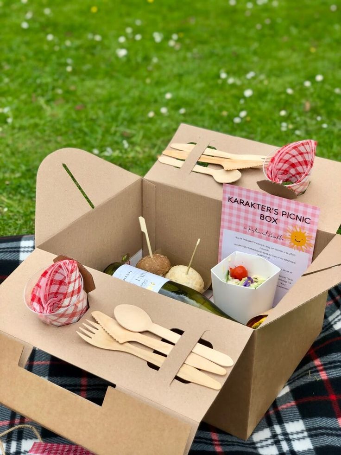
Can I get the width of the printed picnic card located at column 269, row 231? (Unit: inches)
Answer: roughly 5.4 inches
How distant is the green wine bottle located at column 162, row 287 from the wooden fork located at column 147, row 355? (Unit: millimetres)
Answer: Straight line: 202 millimetres.
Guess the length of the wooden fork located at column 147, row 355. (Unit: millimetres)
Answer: Looks like 159 millimetres.
